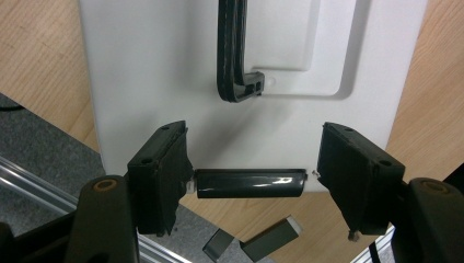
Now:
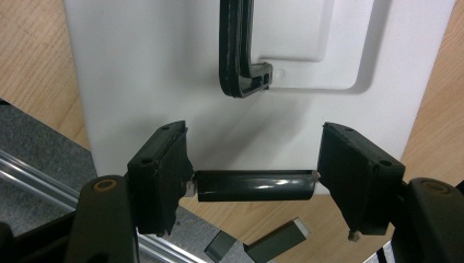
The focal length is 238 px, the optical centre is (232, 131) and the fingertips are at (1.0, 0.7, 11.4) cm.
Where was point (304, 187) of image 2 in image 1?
[295, 186]
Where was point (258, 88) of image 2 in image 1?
[250, 94]
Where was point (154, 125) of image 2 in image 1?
[155, 125]
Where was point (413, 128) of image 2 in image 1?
[392, 131]
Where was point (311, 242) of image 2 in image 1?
[303, 239]
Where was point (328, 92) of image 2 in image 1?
[315, 98]
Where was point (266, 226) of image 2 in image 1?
[261, 223]
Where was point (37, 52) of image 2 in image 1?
[53, 61]
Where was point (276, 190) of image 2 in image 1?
[270, 187]
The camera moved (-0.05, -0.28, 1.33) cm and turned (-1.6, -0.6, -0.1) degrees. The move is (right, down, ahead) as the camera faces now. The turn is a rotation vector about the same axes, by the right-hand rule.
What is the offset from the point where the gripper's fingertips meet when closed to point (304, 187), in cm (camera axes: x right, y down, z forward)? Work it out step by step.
In image 1: (295, 186)
Lens distortion: small
With the camera's turn undone = (295, 186) rotated by (1.6, 0.6, 0.1) degrees = (297, 179)
Parallax in y = 179 - 187 = -8 px, too small to triangulate
Depth by eye ≈ 13.6 cm
Right of the camera = (x - centre x) × depth / focal length = (304 - 232) × 13.6 / 238 = 4.1 cm
Down from the camera = (y - centre y) × depth / focal length = (187 - 131) × 13.6 / 238 = 3.2 cm
Offset = (right, down, depth) - fingertips = (4.1, 3.2, 13.6) - (1.0, 0.7, 11.4) = (3.1, 2.5, 2.2) cm
Would the fingertips close on that exact spot? no
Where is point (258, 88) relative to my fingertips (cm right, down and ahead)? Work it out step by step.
In image 1: (250, 94)
Lens distortion: small
With the camera's turn undone = (250, 94) rotated by (1.6, 0.6, 0.1) degrees = (253, 87)
Parallax in x = 253 - 258 = -5 px, too small to triangulate
Depth by eye ≈ 9.7 cm
Right of the camera = (x - centre x) × depth / focal length = (258 - 232) × 9.7 / 238 = 1.1 cm
Down from the camera = (y - centre y) × depth / focal length = (88 - 131) × 9.7 / 238 = -1.8 cm
Offset = (right, down, depth) - fingertips = (1.1, -1.8, 9.7) - (1.0, 0.7, 11.4) = (0.1, -2.5, -1.7) cm
Would the fingertips close on that exact spot? no
